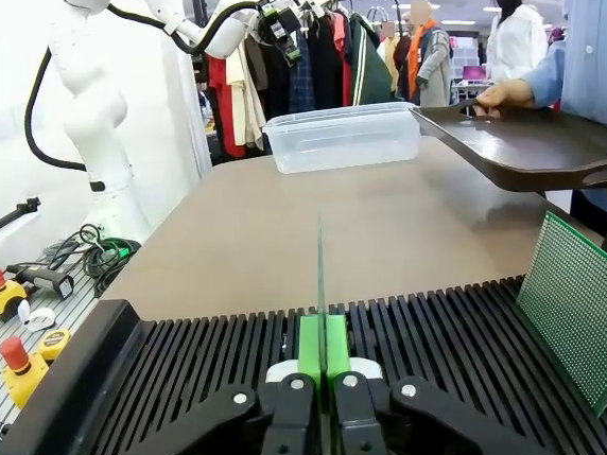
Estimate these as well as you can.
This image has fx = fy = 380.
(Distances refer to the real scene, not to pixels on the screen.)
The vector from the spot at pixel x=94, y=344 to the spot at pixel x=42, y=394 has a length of 5.8 cm.
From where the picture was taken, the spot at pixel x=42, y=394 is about 18.9 cm away.
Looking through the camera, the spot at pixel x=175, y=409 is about 20.7 cm away.
